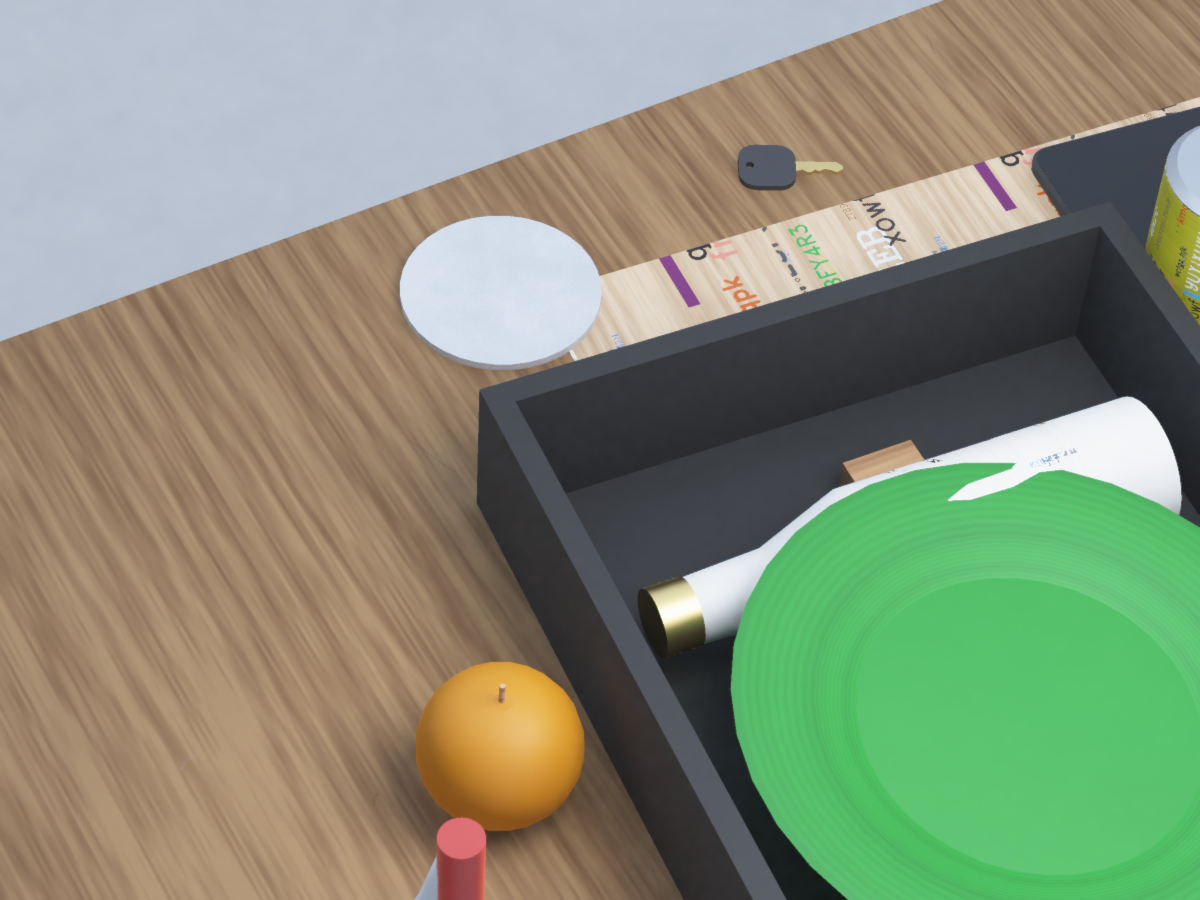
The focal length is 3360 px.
The 3D distance between the point at (1191, 817) and the coaster at (500, 293) comes to 41 centimetres.
The 3D distance between the point at (1142, 431) and the key at (776, 167) comes to 26 centimetres.
The 3D distance between the point at (272, 335) and the point at (45, 172) comes to 118 centimetres.
The 3D distance between the point at (918, 589) and the point at (711, 658) comes to 10 centimetres.
The camera sees the point at (596, 620) at a depth of 133 centimetres.
Ranking the key at (776, 167) and the point at (45, 172) by depth, the farther comes out as the point at (45, 172).
The photo places the coaster at (500, 293) at a depth of 153 centimetres.
The point at (1142, 431) appears at a camera distance of 141 centimetres.
